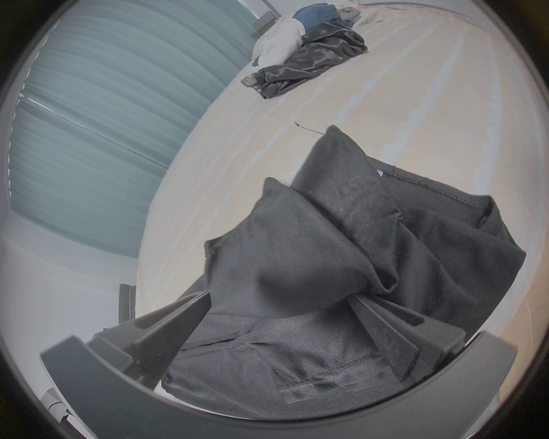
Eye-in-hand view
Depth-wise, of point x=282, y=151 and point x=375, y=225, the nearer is point x=375, y=225.
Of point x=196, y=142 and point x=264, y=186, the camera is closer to point x=264, y=186.
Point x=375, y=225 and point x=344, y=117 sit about 0.131 m from each other.
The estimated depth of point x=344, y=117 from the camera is 0.139 m.
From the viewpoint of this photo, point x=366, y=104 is 0.125 m away.
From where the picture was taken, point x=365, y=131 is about 0.119 m away.
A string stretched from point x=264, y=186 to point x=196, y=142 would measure 0.630 m.
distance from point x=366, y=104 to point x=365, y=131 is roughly 0.048 m
